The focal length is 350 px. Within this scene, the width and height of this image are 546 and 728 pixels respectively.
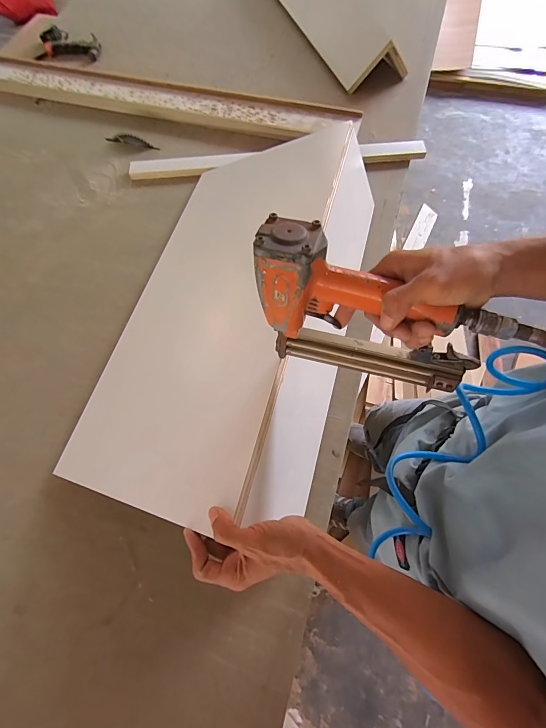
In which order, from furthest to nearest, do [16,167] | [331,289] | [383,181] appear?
1. [16,167]
2. [383,181]
3. [331,289]

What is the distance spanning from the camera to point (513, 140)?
2.015 meters

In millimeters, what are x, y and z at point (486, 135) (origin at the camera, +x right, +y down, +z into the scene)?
(1259, -1344, 2040)

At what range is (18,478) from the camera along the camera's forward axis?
0.589 m

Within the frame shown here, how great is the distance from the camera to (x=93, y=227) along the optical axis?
798 mm

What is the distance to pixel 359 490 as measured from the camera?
126.3 centimetres

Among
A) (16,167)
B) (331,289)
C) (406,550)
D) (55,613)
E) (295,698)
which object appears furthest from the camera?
(295,698)

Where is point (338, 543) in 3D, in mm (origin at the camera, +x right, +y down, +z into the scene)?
(71, 196, 379)

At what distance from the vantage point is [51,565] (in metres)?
0.534

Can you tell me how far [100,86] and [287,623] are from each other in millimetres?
1343

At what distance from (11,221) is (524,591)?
1.119 metres

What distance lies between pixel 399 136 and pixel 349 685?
1.590 metres

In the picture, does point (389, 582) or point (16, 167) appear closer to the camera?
point (389, 582)

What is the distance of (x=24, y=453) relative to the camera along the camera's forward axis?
0.606m

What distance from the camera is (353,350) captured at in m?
0.400

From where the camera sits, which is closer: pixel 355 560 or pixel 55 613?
pixel 355 560

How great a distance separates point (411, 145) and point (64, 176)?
2.823ft

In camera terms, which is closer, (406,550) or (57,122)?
(406,550)

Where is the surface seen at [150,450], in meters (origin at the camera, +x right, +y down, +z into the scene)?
(-0.188, 0.132, 0.531)

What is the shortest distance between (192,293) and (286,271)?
37.9cm

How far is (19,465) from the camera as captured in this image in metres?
0.597

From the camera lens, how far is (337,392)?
24.60 inches

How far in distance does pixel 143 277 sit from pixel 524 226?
1.941m
